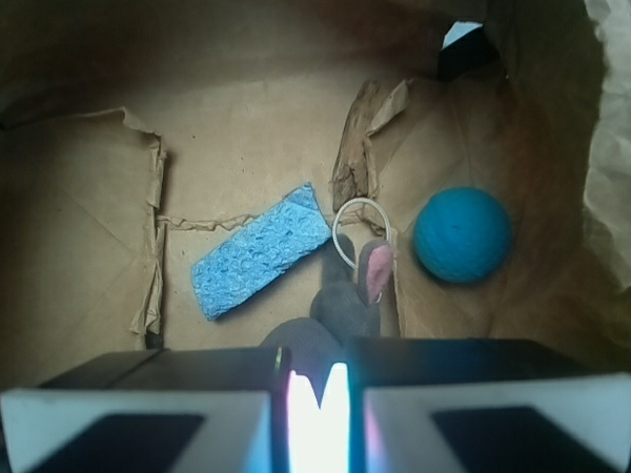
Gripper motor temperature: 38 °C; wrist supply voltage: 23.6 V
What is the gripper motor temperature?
38 °C
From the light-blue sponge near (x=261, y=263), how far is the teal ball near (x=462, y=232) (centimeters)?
8.5
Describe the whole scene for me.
The camera looks down into what seems to be a brown paper bag or cardboard container with creased, torn-looking paper inside. A light-blue sponge-like block, a blue ball, a thin white ring and a gray soft toy with long ears and a pink inner ear lie at the bottom. Gripper jaws are visible along the lower edge, with a bright glow between them.
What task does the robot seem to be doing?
It seems to be reaching into a paper bag or box, probably to pick out one of the items inside.
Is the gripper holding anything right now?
It doesn't appear to be holding anything.
